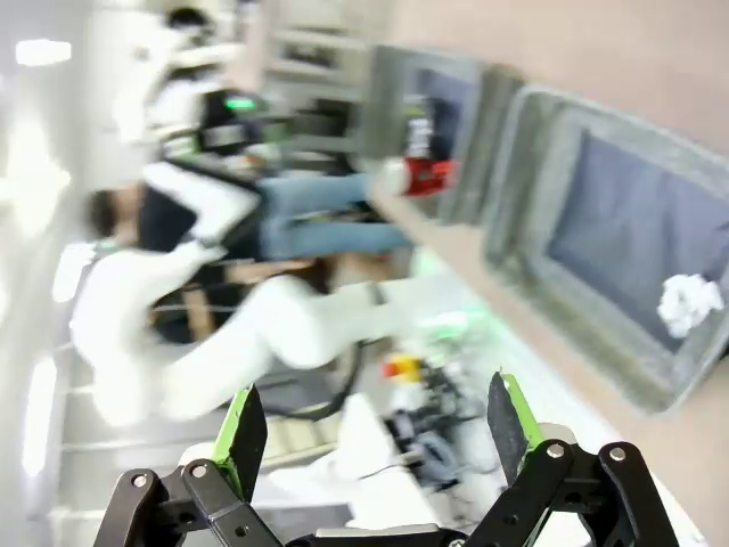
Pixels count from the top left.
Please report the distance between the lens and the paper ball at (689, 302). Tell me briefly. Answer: Seen from the camera, the paper ball at (689, 302) lies at a depth of 29.9 cm.
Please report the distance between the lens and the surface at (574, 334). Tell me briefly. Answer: Seen from the camera, the surface at (574, 334) lies at a depth of 38.9 cm.
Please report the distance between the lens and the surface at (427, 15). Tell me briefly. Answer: Seen from the camera, the surface at (427, 15) lies at a depth of 60.6 cm.
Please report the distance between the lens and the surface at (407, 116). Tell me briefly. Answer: Seen from the camera, the surface at (407, 116) lies at a depth of 69.1 cm.
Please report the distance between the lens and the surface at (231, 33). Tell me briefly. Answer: Seen from the camera, the surface at (231, 33) lies at a depth of 206.8 cm.
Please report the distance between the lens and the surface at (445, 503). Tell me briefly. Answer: Seen from the camera, the surface at (445, 503) lies at a depth of 94.0 cm.
